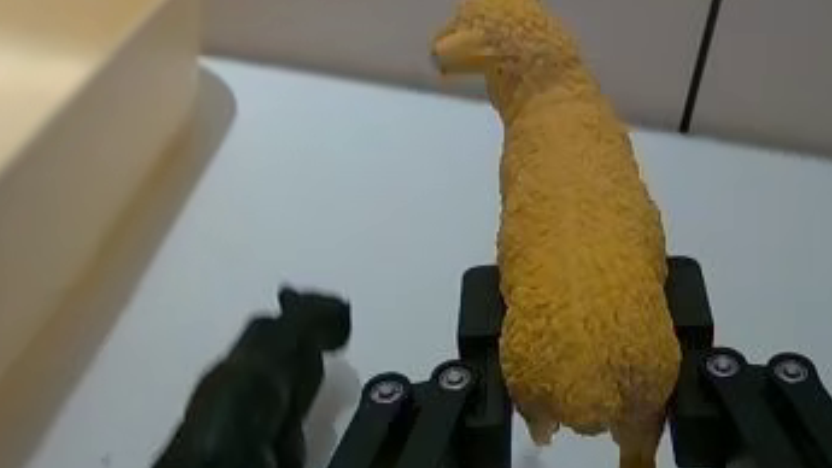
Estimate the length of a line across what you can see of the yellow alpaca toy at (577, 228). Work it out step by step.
Actual span ~ 2.9 cm
Opposite edges: (496, 247), (659, 211)
Apparent span = sqrt((659 - 496)**2 + (247 - 211)**2) = 167 px
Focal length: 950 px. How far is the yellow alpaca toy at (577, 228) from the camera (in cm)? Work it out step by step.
Distance from the camera = focal length * actual span / apparent span = 950 * 2.9 / 167 = 16.5 cm
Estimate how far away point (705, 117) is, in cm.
45.0
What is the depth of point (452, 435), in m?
0.139
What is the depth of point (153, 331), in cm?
29.1
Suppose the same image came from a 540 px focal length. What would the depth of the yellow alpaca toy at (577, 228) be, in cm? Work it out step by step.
Distance from the camera = focal length * actual span / apparent span = 540 * 2.9 / 167 = 9.4 cm
